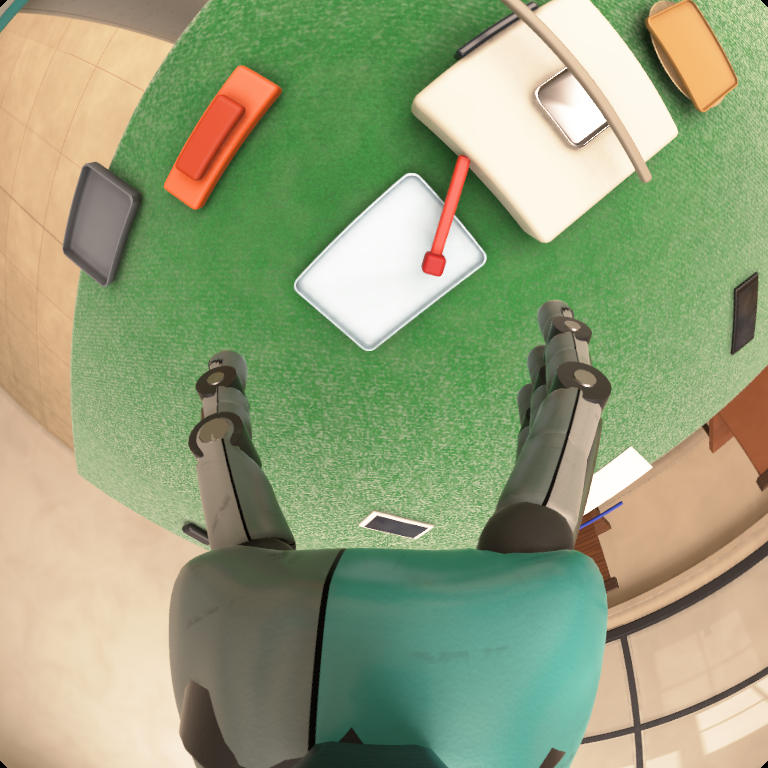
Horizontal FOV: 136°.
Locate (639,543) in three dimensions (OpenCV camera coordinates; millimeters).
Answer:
(1724, 1076, 1521)

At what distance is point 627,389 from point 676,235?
233 mm

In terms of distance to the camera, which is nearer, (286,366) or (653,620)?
(286,366)

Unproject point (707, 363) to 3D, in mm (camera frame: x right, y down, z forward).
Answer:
(536, -34, 346)

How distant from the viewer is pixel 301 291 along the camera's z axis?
307 millimetres

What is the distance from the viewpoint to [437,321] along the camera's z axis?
335 mm

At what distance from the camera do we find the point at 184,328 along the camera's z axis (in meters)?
0.34

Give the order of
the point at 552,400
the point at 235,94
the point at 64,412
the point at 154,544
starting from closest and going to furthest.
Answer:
the point at 552,400 → the point at 235,94 → the point at 64,412 → the point at 154,544

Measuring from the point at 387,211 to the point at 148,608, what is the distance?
10.181 feet

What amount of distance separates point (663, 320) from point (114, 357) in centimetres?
77.9

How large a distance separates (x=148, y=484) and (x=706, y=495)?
2794mm

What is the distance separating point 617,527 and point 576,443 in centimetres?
253.3

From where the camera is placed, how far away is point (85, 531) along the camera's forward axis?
165.6cm

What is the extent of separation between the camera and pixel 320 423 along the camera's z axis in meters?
0.43

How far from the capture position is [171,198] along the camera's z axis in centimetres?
24.4

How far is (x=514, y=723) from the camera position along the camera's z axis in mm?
18

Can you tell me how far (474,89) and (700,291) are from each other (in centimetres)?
39.2

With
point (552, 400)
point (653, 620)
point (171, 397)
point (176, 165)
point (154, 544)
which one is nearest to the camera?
point (552, 400)

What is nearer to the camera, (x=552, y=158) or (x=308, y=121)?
(x=552, y=158)

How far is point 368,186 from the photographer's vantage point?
250mm

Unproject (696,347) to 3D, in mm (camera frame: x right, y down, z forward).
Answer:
(478, -56, 330)

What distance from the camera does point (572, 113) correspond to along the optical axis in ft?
0.51

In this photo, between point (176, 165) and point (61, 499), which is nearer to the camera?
point (176, 165)
